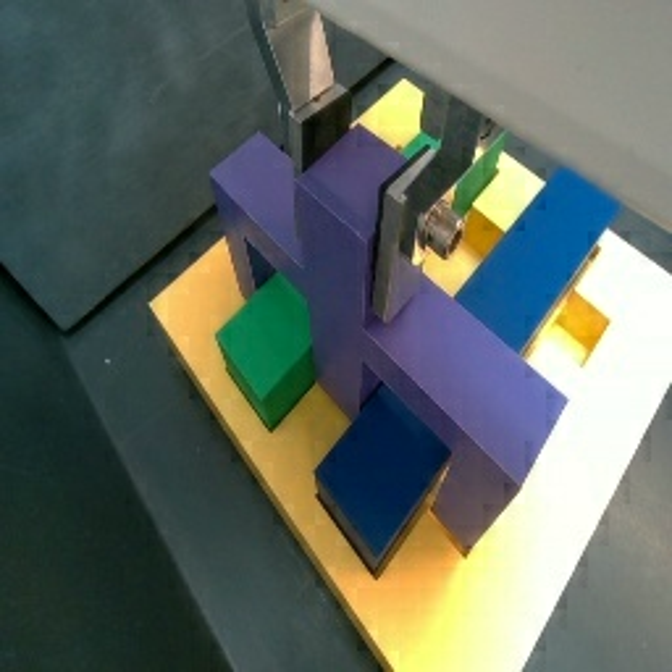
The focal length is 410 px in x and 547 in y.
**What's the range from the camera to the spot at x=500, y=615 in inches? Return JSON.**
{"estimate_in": 6.8}

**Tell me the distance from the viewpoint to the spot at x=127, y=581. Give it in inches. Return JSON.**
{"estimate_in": 7.7}

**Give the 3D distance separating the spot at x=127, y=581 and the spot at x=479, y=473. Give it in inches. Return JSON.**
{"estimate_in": 6.6}

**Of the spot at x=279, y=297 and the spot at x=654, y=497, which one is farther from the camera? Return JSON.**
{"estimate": "spot at x=654, y=497"}

